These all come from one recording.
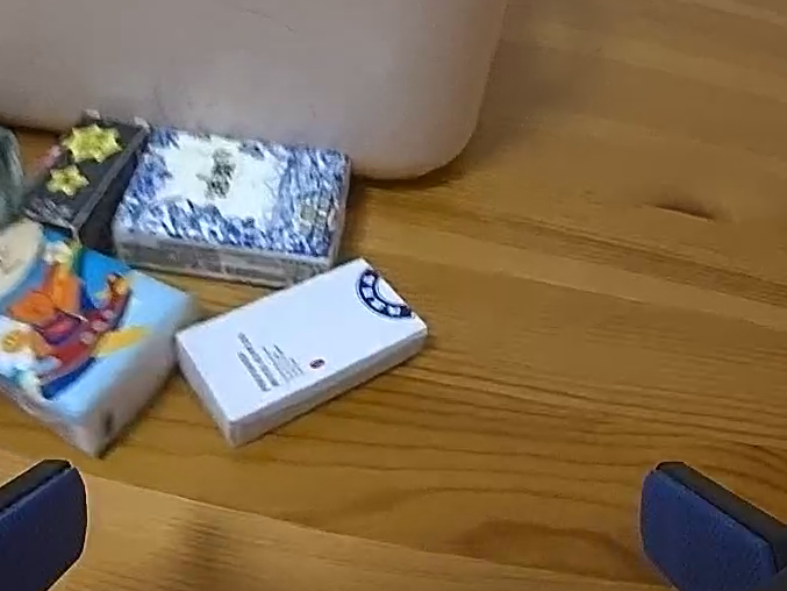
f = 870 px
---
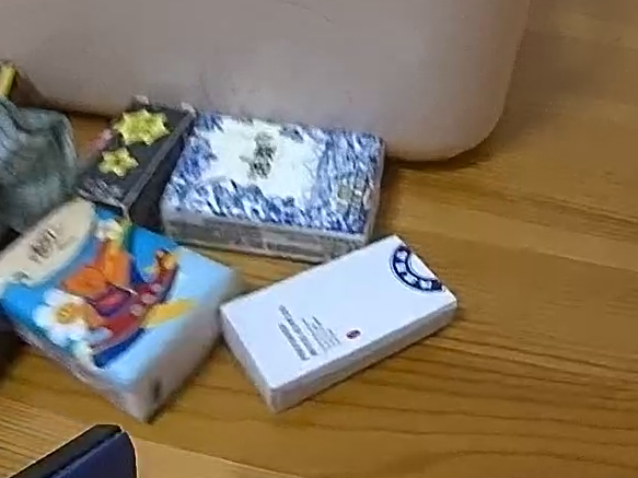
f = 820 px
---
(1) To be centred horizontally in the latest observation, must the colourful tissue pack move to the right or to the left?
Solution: right
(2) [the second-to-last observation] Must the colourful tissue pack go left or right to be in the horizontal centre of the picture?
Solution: right
